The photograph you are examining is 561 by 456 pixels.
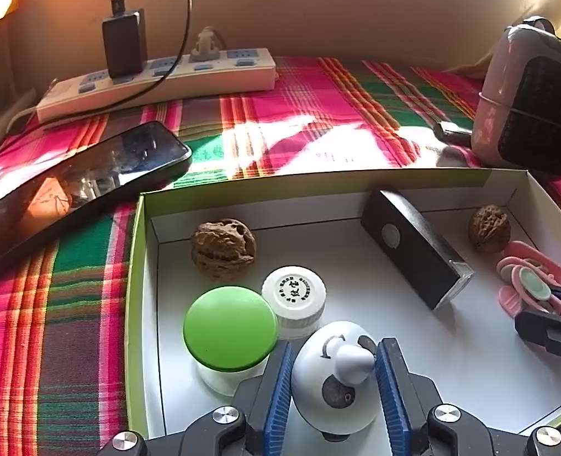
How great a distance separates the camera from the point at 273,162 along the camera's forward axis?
0.23 m

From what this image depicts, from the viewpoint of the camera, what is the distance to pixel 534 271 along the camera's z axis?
0.15 m

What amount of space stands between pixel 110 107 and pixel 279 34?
25.3 cm

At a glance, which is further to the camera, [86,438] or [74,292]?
[74,292]

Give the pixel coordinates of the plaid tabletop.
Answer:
(1, 329)

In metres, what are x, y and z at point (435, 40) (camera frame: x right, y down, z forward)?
(0.224, -0.298, 0.430)

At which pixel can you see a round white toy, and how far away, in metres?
(333, 390), 0.101 metres

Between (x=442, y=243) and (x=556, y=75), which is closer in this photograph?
(x=442, y=243)

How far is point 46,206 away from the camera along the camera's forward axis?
18.6cm

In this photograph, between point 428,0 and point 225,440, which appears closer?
point 225,440

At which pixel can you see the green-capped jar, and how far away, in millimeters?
(229, 329), 111 millimeters

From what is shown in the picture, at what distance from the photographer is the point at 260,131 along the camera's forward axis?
26.0cm

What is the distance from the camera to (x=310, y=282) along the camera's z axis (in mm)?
141

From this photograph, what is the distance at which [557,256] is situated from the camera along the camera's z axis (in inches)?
6.53

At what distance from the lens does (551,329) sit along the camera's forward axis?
11.8 centimetres

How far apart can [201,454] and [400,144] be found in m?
0.26

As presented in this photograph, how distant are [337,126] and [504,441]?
0.26m

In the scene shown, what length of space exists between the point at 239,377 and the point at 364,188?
11.5 centimetres

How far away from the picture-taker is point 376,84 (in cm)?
36.4

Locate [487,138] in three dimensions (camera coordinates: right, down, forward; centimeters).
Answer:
(16.4, -7.8, 23.4)
